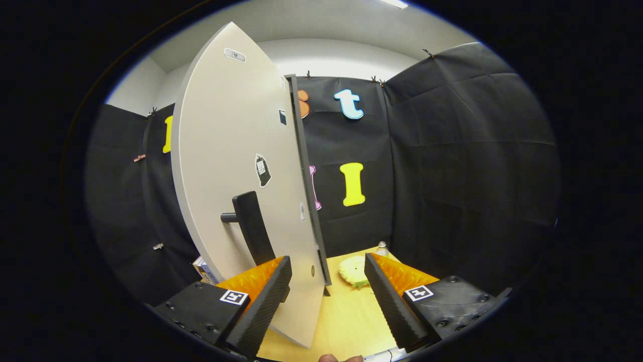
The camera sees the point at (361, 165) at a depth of 1.042 m.
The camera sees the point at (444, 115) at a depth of 0.605 m.
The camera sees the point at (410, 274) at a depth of 0.090 m.
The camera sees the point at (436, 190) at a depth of 0.786 m.
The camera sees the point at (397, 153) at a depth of 1.059 m.
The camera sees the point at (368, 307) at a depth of 0.445 m.
